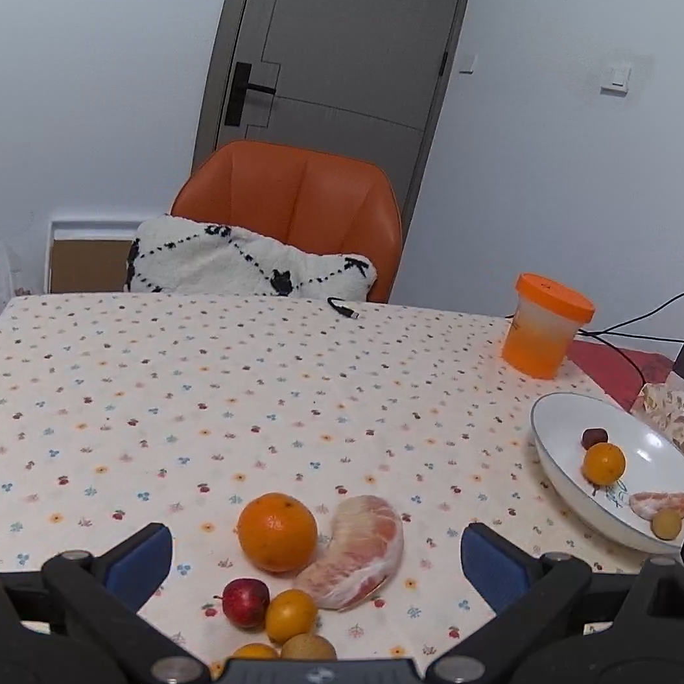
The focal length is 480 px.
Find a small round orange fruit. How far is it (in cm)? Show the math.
Pixel: (275, 524)
Edge pixels: (236, 532), (316, 532)
Size in pixels = 316 − 236 = 80 px
Physical size ≈ 4.1 cm
Distance from the camera = focal length × physical size ÷ size in pixels = 480 × 4.1 ÷ 80 = 24.6 cm
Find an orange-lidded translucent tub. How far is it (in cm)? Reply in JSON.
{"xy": [552, 313], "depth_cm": 49.2}
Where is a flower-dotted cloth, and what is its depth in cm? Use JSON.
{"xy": [91, 418], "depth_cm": 31.6}
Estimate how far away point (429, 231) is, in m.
1.712
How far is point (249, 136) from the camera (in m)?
1.451
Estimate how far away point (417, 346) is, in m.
0.531
